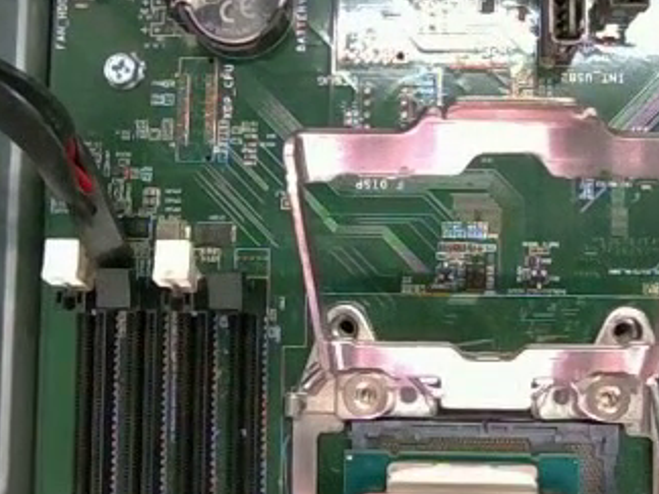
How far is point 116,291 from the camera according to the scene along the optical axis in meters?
0.148

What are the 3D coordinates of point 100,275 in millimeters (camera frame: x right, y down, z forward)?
(-40, 5, 149)

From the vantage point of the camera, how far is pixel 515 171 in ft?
0.520

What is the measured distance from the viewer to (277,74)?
167mm

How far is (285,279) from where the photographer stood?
16.4 cm

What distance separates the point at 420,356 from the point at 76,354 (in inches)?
2.70

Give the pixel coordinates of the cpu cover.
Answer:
[509,143]

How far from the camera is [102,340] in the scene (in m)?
0.165

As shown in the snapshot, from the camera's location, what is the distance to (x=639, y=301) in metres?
0.154

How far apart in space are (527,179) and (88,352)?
0.094 metres

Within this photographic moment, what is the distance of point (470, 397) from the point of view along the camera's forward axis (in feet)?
0.503

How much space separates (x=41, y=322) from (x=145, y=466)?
3.6 cm

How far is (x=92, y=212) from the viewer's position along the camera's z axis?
147mm

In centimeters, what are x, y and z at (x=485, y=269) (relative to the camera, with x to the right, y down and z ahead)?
(3.1, 0.4, 15.9)
